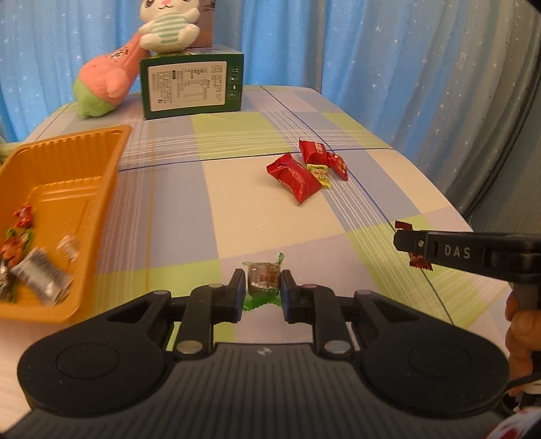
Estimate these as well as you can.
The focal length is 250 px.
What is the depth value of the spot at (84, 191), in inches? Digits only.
11.2
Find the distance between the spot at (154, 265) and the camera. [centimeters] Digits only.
22.7
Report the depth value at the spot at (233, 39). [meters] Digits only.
0.604
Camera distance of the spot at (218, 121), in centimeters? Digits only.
46.2
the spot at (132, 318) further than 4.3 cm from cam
Yes.
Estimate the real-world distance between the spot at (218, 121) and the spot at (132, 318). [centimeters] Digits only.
44.5
